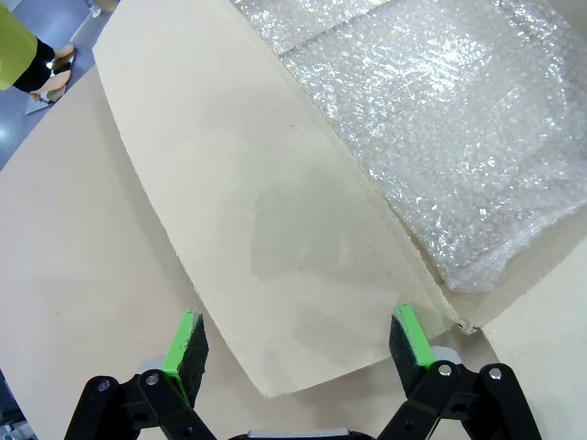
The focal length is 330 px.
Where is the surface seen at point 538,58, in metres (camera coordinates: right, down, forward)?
(0.227, -0.154, 0.218)

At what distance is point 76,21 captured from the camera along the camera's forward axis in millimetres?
1151

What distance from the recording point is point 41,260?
261 mm

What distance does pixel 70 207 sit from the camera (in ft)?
0.849

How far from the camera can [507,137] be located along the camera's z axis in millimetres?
213

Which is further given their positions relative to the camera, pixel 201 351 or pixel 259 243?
pixel 259 243

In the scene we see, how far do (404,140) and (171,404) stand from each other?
21.4cm

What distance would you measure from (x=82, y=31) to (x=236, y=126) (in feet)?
5.248

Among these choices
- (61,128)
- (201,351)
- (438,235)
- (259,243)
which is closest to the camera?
(201,351)

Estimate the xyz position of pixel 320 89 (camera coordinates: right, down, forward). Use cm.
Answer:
(2.1, -10.3, 23.7)

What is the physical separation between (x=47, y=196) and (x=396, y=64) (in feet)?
1.122

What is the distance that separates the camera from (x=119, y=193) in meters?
0.250

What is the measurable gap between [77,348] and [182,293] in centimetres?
13.1

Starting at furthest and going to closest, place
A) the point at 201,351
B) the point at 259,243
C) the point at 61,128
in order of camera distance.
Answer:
the point at 61,128, the point at 259,243, the point at 201,351

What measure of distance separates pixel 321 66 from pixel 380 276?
0.586 feet

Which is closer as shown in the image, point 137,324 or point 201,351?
point 201,351

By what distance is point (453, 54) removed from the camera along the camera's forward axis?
0.228 m

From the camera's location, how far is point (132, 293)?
239mm

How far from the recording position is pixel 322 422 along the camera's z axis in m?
0.203

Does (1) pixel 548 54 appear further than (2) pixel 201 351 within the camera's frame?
Yes

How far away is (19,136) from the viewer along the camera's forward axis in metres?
1.190

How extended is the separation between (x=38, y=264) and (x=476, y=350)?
39.5 cm

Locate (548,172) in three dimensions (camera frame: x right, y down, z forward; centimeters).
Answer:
(19.8, -4.1, 20.2)
